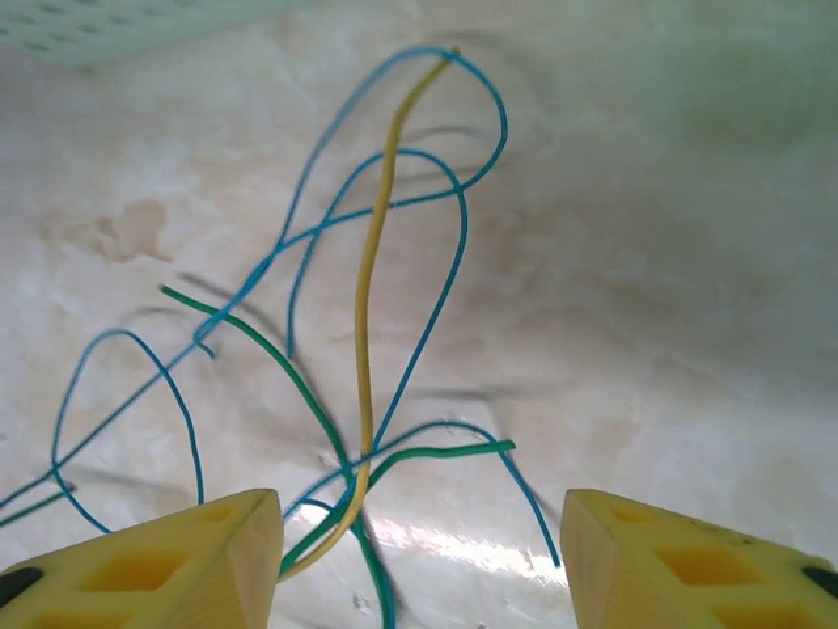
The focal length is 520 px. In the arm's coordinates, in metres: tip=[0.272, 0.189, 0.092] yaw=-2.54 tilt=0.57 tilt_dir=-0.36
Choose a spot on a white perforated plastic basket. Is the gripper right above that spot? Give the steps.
White perforated plastic basket: at (73, 33)
Spot straight below the gripper: (505, 429)
Offset right in the picture ≈ -0.156 m
Offset up in the picture ≈ 0.144 m
Picture right, in the arm's axes = (cos(yaw), sin(yaw)) = (cos(-2.54), sin(-2.54)) = (-0.824, -0.566)
Picture up, in the arm's axes = (-sin(yaw), cos(yaw)) = (0.566, -0.824)
Move = offset right × picture right + offset up × picture up = -0.156 × (-0.824, -0.566) + 0.144 × (0.566, -0.824) = (0.210, -0.030) m
Target = tip + move = (0.272, 0.189) + (0.210, -0.030) = (0.482, 0.159) m
Length of the move = √(0.210² + (-0.030)²) = 0.212 m
Lined up (within 0.02 m)? 0.212 ≥ 0.02, so no
